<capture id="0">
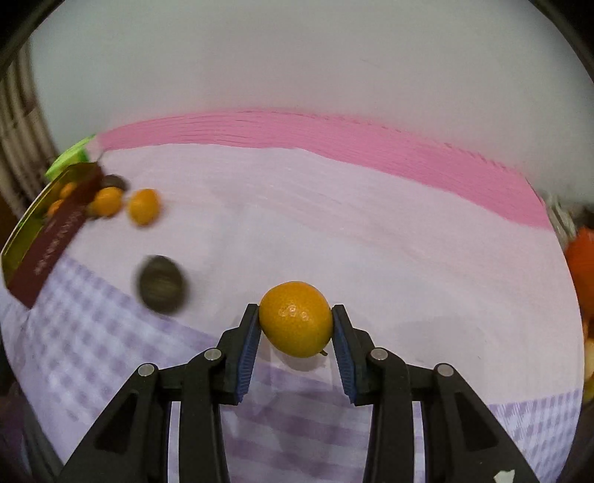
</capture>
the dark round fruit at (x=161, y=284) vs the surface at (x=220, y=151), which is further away surface at (x=220, y=151)
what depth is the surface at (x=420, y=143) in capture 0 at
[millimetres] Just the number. 315
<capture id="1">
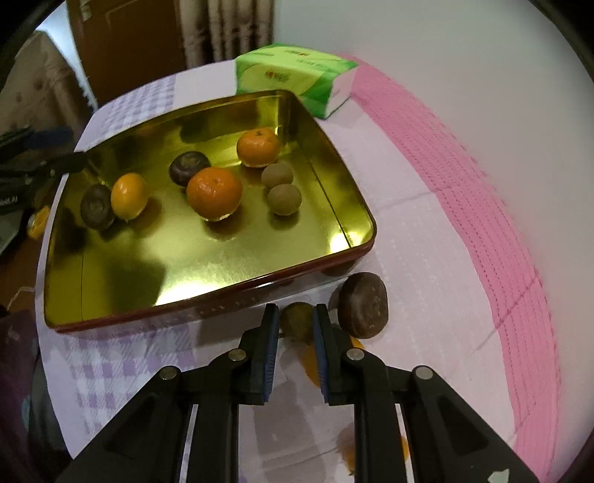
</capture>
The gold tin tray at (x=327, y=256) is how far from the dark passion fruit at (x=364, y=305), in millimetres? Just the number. 38
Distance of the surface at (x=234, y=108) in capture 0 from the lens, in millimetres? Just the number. 396
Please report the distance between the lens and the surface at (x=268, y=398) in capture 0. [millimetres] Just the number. 123
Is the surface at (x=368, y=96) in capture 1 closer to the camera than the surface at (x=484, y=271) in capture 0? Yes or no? no
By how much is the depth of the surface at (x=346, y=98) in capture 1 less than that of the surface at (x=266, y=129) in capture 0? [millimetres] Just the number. 75
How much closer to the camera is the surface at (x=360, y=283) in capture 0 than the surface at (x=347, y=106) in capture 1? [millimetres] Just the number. 87
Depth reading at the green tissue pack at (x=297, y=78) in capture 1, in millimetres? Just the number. 199
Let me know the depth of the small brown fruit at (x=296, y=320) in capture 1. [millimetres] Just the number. 127
